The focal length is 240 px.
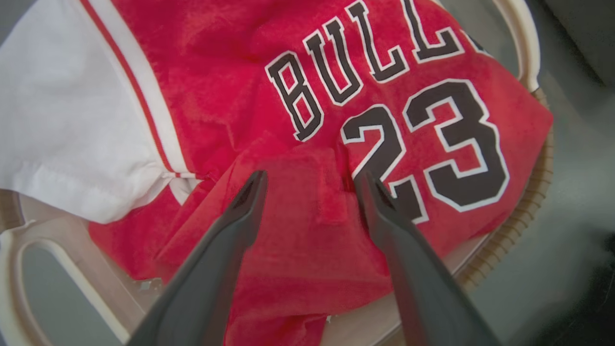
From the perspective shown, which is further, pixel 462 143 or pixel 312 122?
pixel 312 122

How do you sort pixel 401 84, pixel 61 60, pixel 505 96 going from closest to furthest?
pixel 61 60, pixel 505 96, pixel 401 84

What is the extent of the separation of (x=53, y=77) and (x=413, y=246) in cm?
18.4

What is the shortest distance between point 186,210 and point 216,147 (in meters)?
0.04

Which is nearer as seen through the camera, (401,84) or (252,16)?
(252,16)

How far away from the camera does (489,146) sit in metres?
0.13

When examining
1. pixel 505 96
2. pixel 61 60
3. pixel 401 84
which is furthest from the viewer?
pixel 401 84

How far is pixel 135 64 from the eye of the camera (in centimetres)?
12.9

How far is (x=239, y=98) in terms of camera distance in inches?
6.27

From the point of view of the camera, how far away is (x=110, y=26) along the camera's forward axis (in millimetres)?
116

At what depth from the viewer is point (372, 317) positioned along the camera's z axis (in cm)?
14.8

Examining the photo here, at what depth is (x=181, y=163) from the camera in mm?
152

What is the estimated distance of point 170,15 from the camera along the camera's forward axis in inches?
4.87

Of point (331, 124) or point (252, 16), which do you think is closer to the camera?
point (252, 16)

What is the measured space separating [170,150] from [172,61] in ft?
0.18

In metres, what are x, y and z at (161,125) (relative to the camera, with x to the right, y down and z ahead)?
(-0.092, -0.024, 0.144)

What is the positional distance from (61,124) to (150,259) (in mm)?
96

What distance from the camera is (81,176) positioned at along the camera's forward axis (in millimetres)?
129

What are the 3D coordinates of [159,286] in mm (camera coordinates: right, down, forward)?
(-109, 89, 166)

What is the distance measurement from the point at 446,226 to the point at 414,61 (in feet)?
0.36

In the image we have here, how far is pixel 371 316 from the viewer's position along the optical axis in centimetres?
14.9

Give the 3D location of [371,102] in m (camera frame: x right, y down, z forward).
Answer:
(0.044, -0.043, 0.163)

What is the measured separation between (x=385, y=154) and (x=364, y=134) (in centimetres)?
1.9
